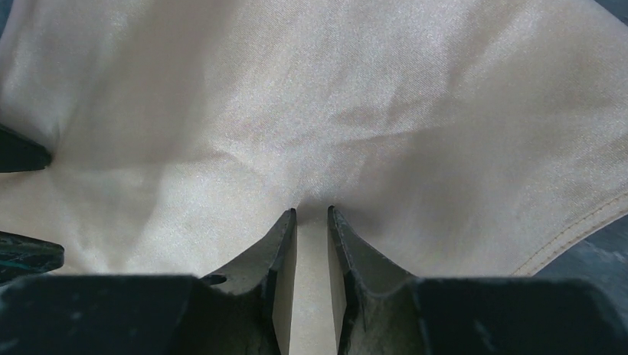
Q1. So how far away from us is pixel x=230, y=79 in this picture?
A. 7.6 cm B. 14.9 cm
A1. B.

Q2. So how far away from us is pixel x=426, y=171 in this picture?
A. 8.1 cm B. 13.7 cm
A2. B.

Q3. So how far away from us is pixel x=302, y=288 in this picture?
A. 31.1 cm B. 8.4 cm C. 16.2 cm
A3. C.

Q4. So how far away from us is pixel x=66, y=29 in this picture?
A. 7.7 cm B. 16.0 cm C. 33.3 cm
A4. B.

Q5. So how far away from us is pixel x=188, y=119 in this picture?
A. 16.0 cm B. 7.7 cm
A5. A.

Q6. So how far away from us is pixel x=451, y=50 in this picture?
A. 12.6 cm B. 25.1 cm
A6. A.

